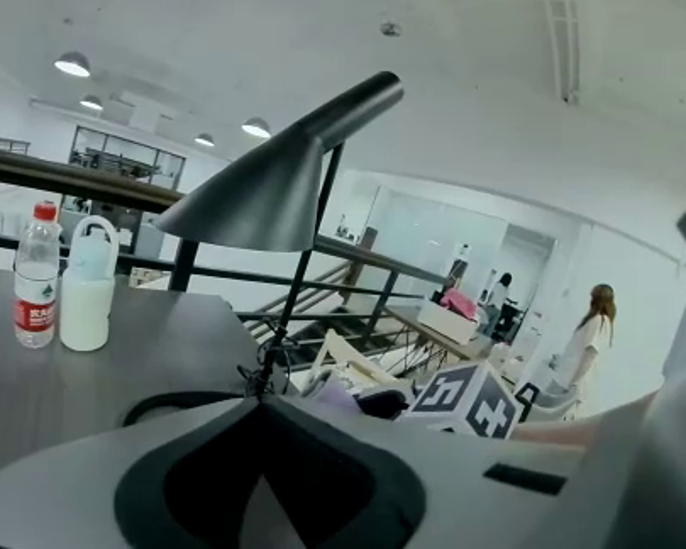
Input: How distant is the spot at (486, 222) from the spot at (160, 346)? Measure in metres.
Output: 5.231 metres
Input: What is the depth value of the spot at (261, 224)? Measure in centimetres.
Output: 18.0 centimetres
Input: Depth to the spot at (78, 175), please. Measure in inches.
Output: 14.8 inches
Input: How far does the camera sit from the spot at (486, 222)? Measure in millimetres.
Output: 4568 millimetres
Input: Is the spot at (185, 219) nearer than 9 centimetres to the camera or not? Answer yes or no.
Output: no
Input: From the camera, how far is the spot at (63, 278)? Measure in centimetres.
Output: 22.6 centimetres
